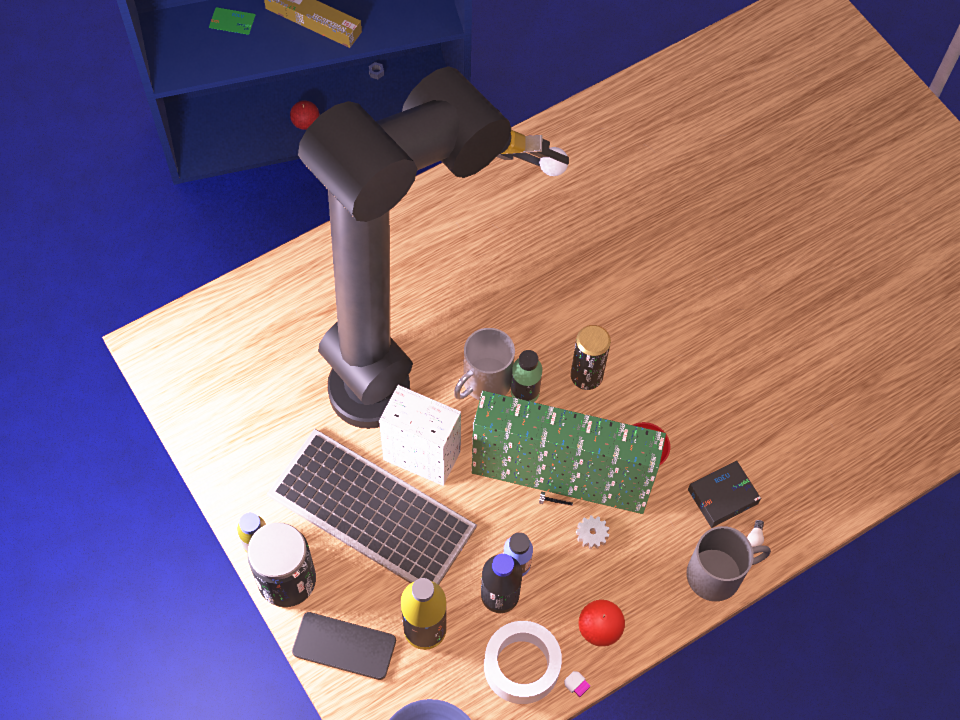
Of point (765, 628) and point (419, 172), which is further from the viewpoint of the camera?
point (419, 172)

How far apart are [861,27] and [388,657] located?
1.440 meters

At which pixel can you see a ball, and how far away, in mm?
(553, 164), 2177 mm

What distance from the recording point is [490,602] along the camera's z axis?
2.182 metres

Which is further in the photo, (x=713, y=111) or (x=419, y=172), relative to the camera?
(x=419, y=172)

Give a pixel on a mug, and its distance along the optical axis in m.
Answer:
[487, 358], 2.399 m

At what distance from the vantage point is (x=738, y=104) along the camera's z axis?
2.631m

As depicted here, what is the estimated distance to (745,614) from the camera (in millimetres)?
2884

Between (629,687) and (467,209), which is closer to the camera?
(467,209)

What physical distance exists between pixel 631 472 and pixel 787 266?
549mm

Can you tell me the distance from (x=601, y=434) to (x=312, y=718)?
98.8cm

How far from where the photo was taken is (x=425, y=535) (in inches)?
88.64

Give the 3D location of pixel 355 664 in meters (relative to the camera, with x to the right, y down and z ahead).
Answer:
(-0.183, 0.447, 2.172)

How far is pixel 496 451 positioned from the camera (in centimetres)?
221.0

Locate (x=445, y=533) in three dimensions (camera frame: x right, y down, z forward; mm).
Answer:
(-52, 264, 2254)

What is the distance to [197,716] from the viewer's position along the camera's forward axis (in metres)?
2.780

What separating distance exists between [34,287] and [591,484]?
1503 mm

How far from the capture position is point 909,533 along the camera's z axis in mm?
2963

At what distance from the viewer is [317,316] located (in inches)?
95.72
